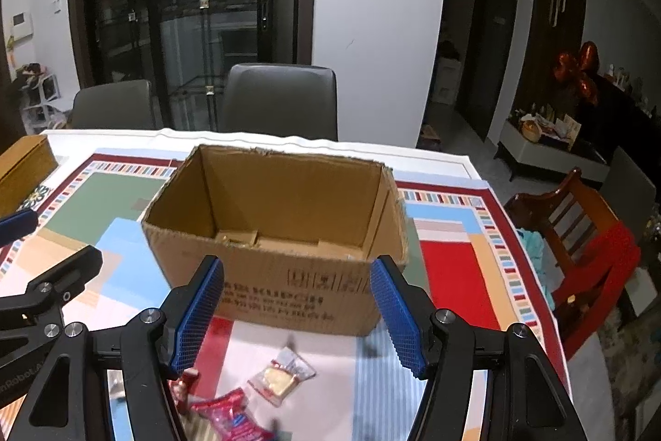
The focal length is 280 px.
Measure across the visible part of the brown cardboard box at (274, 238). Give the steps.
Actual size: about 19.4 cm
Opposite edges: (266, 324), (283, 153)
Size in pixels = sqrt((283 - 266)^2 + (324 - 153)^2) = 172 px
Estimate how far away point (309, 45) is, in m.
1.213
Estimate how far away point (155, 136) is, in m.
0.677
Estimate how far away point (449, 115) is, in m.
2.838
